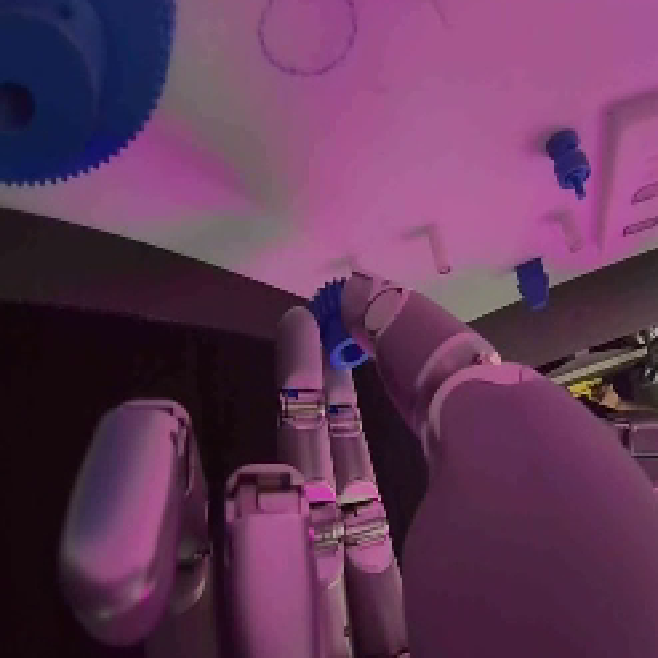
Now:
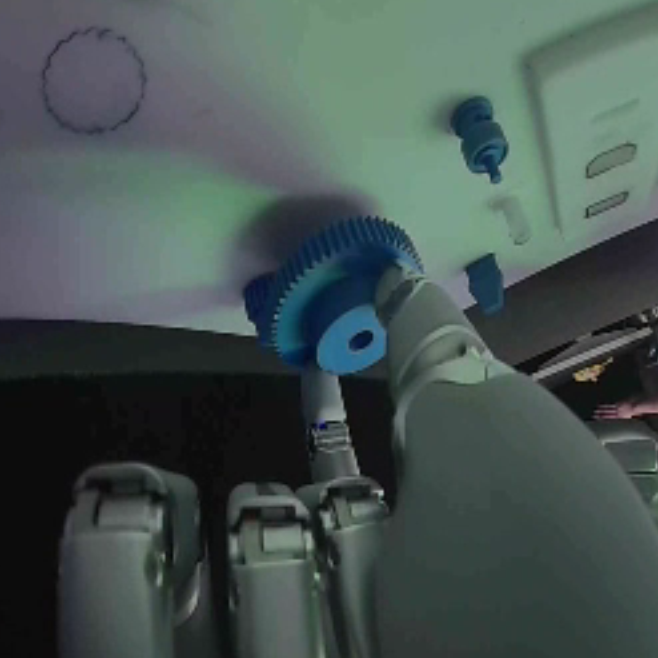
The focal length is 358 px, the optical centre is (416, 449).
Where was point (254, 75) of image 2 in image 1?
[427, 72]
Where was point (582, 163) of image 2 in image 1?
[631, 191]
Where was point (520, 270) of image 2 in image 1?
[563, 274]
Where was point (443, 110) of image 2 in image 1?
[542, 136]
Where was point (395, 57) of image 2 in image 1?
[526, 88]
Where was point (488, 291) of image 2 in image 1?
[536, 290]
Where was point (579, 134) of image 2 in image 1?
[635, 169]
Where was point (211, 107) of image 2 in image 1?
[385, 86]
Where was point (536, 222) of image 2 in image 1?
[586, 235]
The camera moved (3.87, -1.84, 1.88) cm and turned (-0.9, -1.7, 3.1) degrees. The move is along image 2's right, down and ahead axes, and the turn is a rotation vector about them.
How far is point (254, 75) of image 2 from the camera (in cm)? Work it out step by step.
Match in image 1: (427, 72)
Lens distortion: too large to triangulate
Depth ≈ 6.1 cm
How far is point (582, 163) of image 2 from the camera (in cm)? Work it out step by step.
Match in image 1: (631, 191)
Lens distortion: too large to triangulate
Depth ≈ 11.9 cm
